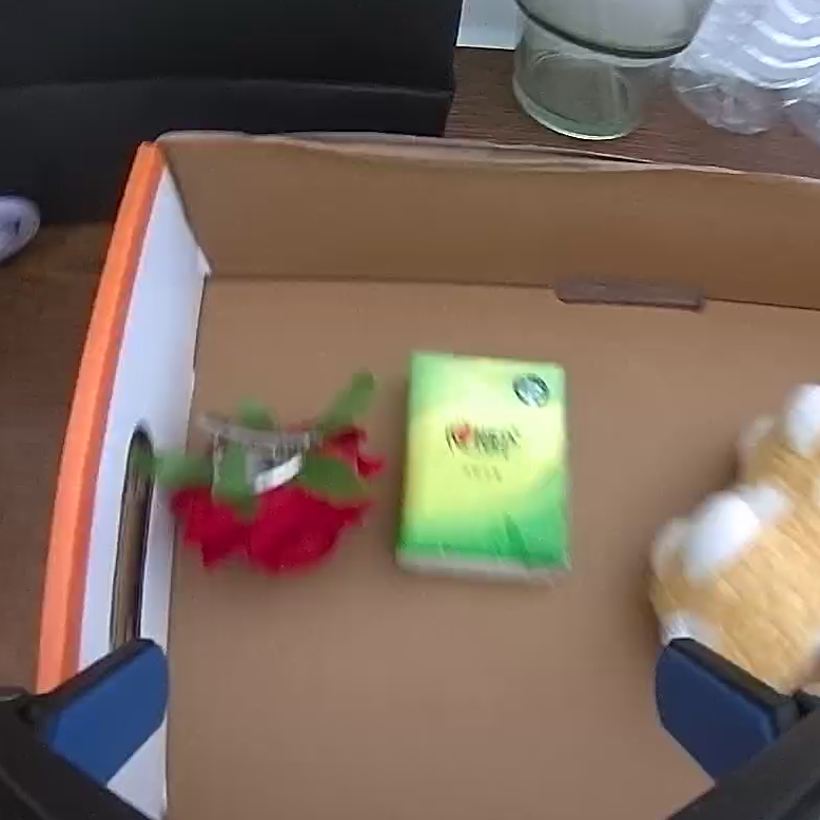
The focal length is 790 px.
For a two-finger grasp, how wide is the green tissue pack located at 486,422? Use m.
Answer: I'd estimate 0.048 meters.
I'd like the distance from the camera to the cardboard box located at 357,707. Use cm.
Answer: Roughly 22.3 centimeters.
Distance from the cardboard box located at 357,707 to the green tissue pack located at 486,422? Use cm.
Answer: Estimated: 9.3 centimeters.
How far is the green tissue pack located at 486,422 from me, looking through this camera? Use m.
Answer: It's about 0.236 meters away.
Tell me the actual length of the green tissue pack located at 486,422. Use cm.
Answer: About 6.7 centimeters.
